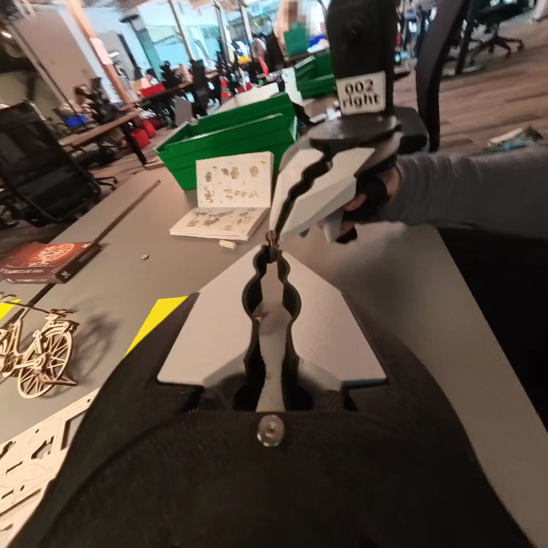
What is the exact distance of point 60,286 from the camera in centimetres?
38.5

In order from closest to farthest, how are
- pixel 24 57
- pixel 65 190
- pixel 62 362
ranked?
pixel 62 362, pixel 65 190, pixel 24 57

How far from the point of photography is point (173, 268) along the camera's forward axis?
34.1cm

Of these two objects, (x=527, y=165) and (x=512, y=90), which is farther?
(x=512, y=90)

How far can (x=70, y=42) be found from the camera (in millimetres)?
4702

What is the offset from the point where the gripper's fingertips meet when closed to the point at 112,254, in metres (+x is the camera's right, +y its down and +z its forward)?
(-0.293, -0.020, 0.264)

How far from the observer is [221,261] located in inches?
12.82

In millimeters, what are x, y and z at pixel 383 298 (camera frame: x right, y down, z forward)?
(105, 24, 221)

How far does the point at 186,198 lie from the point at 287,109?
0.335m

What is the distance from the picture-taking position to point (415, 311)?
204 mm

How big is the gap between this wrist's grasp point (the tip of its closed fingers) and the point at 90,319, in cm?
29.8

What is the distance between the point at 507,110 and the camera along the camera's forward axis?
2.003 meters

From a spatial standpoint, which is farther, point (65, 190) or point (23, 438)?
point (65, 190)

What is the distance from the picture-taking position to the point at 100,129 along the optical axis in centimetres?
237.7

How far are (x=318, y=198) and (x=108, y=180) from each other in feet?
13.988

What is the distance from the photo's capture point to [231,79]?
394.3 centimetres

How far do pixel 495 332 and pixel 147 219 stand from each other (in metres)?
0.587

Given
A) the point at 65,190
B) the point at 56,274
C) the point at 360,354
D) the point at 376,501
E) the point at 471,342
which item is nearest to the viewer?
the point at 376,501

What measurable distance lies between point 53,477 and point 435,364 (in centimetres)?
30.6

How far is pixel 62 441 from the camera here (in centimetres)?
19.8

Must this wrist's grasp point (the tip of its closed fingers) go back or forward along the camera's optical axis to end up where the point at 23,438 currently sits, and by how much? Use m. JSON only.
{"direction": "forward", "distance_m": 0.056}

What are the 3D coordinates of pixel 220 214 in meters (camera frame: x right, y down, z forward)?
(-0.094, -0.104, 0.403)

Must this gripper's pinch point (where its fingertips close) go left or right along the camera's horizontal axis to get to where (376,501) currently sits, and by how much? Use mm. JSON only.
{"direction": "right", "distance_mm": 18}

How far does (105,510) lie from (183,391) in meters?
0.024

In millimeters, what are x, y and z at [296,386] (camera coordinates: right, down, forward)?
(18, 90, 184)

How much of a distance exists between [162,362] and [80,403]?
0.234 metres

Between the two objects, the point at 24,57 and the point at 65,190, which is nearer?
the point at 65,190
